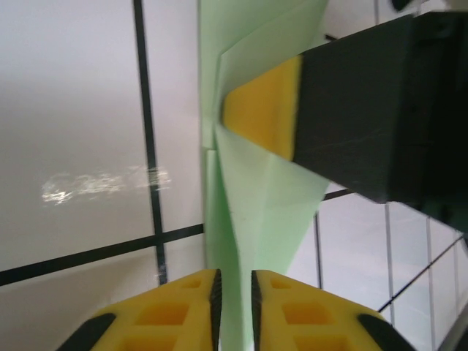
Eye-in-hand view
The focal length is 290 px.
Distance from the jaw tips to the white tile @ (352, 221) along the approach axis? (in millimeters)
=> 97 mm forward.
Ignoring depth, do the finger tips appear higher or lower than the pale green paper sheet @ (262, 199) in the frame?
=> In the frame, the finger tips appear lower than the pale green paper sheet @ (262, 199).
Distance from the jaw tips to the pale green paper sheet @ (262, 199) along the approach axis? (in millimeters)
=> 55 mm forward.
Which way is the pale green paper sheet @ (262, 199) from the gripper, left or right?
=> Pretty sure it's right.
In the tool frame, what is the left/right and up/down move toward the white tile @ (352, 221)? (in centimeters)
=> Shift 8.1 cm to the right and 4.4 cm down.
